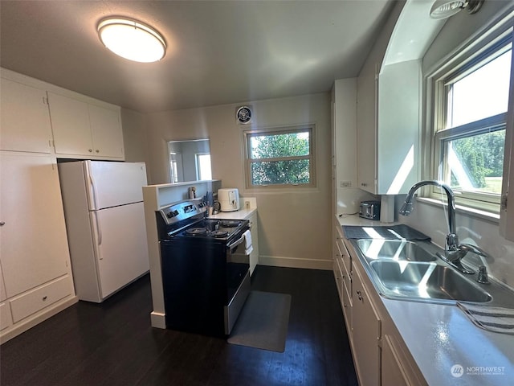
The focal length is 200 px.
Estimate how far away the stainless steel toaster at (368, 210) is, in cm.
219.1
